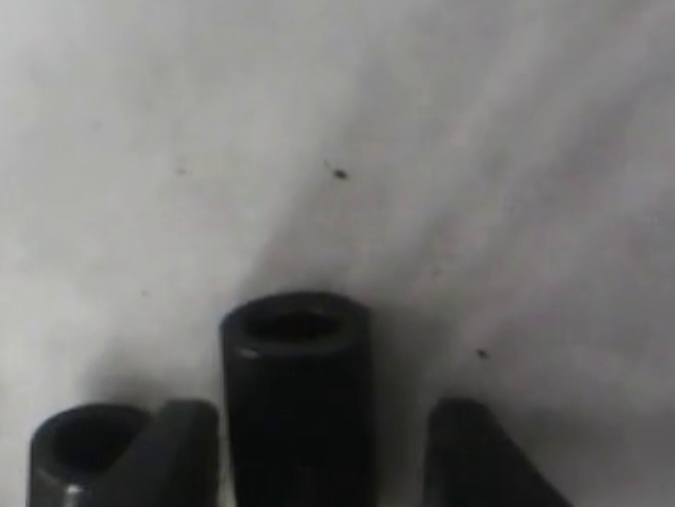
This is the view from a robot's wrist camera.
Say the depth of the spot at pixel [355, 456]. 11.8 cm
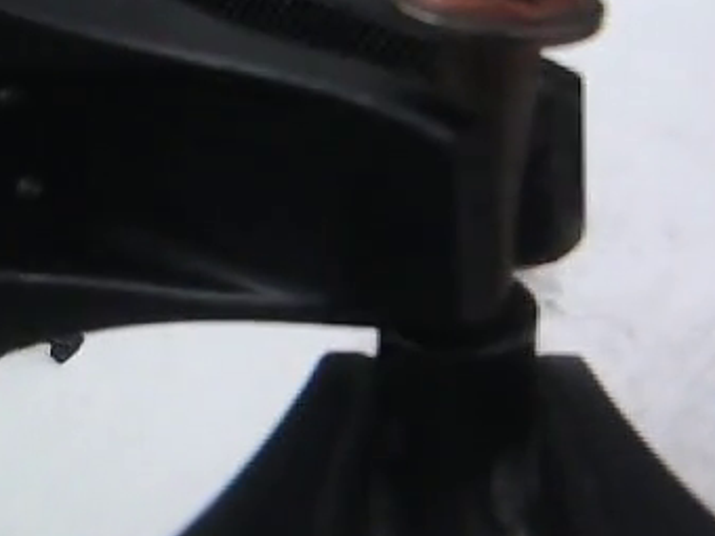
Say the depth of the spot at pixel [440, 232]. 9.4 cm
